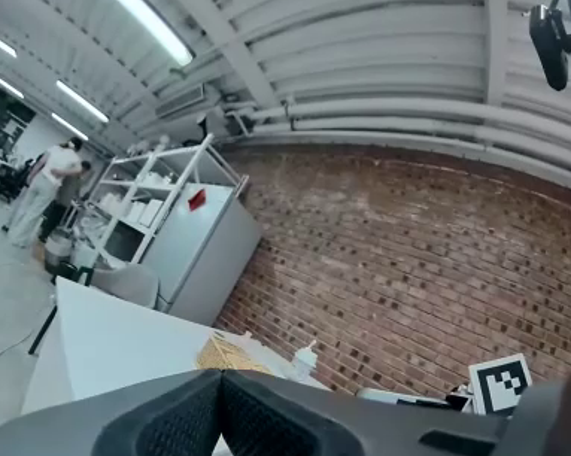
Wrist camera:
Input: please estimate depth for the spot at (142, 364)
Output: about 0.35 m
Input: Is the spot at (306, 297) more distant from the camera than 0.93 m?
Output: yep
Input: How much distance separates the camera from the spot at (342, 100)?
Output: about 1.71 m
